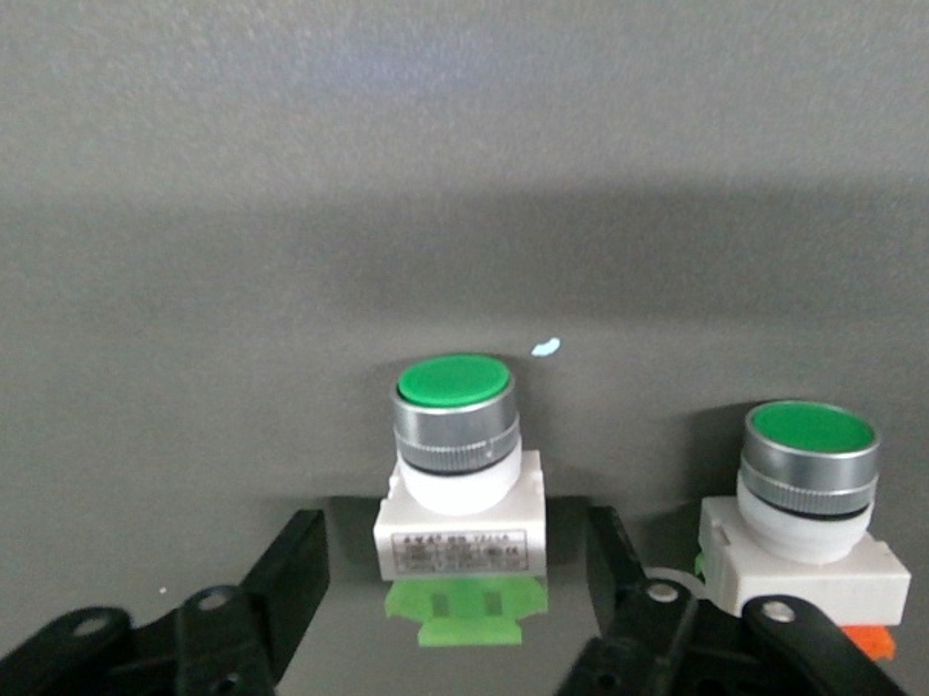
From the lens, the green-capped button near x=457, y=380 is about 12.7 cm away.
